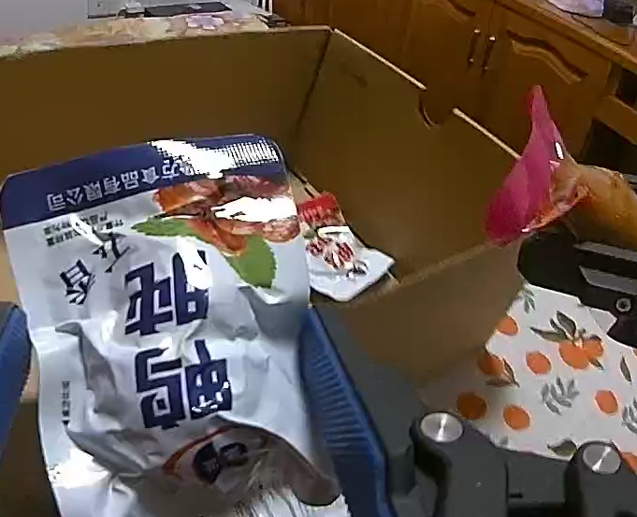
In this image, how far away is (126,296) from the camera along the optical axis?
0.360ft

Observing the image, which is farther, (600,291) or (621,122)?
(621,122)

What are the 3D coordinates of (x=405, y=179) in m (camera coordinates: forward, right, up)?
(0.388, 0.060, 0.052)

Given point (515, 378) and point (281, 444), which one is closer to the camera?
point (281, 444)

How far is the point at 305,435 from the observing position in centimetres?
11.3

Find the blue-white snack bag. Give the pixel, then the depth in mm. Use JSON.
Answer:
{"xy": [173, 339], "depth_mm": 106}

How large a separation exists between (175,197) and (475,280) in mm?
180

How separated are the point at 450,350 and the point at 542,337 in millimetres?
110

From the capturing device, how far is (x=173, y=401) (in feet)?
0.33

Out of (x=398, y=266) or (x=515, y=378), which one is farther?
(x=398, y=266)

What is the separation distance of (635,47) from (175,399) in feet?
4.96

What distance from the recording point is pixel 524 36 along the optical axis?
4.514 ft

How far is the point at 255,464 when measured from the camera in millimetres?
111

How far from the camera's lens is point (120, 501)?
100mm

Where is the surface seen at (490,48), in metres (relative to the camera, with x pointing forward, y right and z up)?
(1.469, 0.500, 0.548)

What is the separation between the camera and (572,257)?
168 mm

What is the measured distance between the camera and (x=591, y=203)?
0.17 m

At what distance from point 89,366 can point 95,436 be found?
0.01 m
